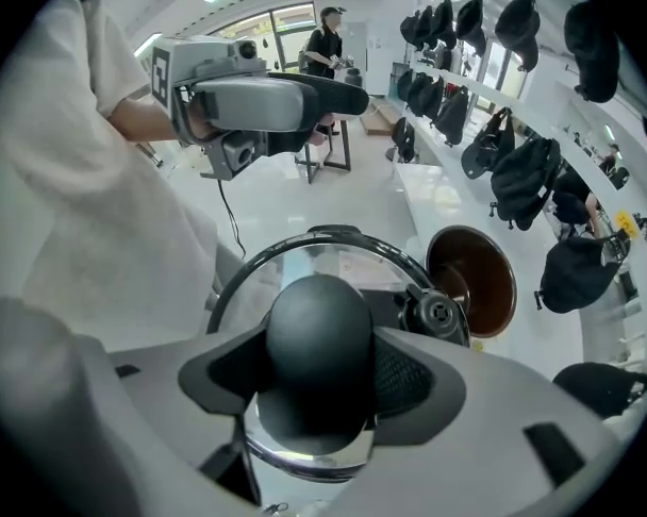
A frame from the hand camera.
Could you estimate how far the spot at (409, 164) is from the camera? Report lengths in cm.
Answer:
Approximately 126.8 cm.
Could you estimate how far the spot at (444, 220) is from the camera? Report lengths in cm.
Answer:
Approximately 95.5 cm.
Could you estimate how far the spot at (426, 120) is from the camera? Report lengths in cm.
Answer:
Approximately 69.5 cm.
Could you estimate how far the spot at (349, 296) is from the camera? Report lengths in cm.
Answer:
Approximately 9.9 cm.
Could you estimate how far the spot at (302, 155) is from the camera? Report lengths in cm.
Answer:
Approximately 161.8 cm.
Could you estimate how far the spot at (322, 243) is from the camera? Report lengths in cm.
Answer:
Approximately 15.4 cm.
